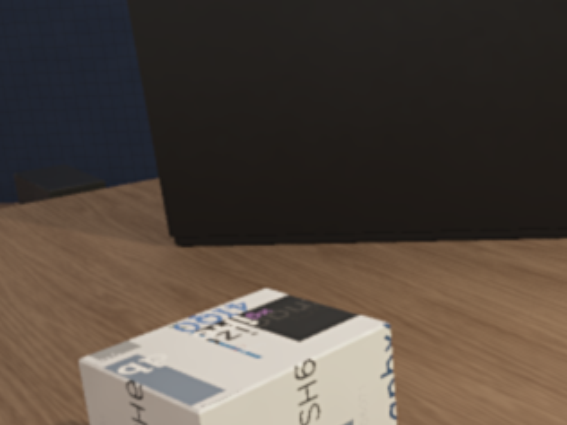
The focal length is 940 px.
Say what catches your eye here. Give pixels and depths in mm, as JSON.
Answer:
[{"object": "laptop", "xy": [383, 86], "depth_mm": 613}]

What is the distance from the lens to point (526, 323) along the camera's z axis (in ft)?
1.599

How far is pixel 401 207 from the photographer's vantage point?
0.639m

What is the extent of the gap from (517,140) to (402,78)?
8.6cm

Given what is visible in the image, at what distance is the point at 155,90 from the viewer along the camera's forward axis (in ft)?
2.131

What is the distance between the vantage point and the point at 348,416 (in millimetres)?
305

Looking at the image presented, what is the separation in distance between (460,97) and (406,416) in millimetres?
267

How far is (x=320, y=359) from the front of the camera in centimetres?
29.3

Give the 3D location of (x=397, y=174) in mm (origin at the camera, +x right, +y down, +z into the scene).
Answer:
(77, -26, 632)

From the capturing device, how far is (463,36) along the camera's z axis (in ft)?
1.934

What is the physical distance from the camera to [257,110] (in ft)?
2.094

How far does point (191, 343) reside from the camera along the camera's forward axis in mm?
313

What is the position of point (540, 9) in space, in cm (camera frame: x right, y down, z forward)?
(15.9, -12.6, 57.3)
